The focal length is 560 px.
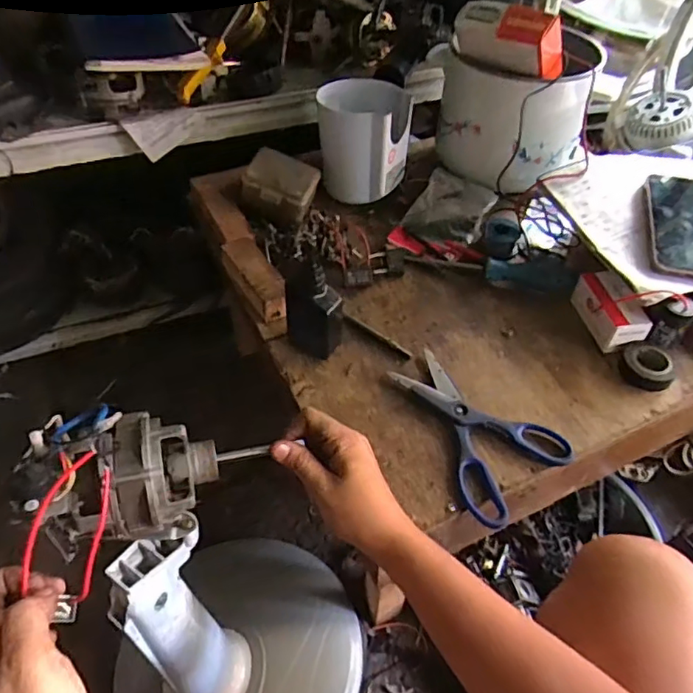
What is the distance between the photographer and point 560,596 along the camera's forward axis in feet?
1.481

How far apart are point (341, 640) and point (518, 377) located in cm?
39.3

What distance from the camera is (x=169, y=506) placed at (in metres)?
0.393

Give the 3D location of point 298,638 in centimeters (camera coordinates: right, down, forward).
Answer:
(-5.8, 35.5, 68.5)

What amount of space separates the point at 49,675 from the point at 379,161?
2.165 feet

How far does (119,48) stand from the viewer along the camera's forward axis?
2.552 ft

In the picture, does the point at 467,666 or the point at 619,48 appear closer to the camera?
the point at 467,666

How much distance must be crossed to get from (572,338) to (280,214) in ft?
1.317

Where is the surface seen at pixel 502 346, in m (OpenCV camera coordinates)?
(0.181, 0.000, 0.653)

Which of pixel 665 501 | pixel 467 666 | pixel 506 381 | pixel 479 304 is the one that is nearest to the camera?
pixel 467 666

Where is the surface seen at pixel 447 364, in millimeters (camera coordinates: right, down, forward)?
(114, 20, 634)

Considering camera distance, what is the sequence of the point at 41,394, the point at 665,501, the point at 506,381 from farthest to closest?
the point at 41,394 > the point at 665,501 > the point at 506,381

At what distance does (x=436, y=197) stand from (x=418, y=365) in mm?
292

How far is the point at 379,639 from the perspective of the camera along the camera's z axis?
730 mm

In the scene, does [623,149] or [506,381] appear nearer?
[506,381]

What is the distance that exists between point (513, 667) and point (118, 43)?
2.812 feet

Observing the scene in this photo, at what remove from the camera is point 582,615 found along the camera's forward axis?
1.433 feet

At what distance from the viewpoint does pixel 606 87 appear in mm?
755

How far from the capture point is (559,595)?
1.483 feet

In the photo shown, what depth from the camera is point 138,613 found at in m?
0.443

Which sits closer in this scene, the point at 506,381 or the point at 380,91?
the point at 506,381

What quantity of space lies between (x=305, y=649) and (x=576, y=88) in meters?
0.777

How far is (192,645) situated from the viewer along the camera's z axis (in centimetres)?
51.9
